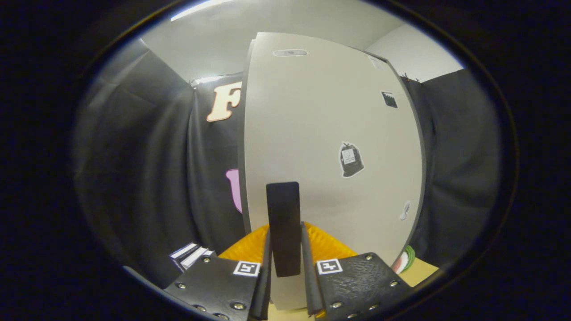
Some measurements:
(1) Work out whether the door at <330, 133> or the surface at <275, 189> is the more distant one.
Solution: The door at <330, 133> is deeper.
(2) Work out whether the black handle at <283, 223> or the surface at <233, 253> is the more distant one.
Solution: The black handle at <283, 223> is deeper.
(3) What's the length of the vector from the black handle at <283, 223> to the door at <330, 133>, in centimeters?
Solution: They're about 14.4 centimeters apart.
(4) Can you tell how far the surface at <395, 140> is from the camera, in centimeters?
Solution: The camera is 20.2 centimeters from the surface at <395, 140>.
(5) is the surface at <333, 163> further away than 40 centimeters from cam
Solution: No.
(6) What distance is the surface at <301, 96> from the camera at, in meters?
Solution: 0.189 meters from the camera.
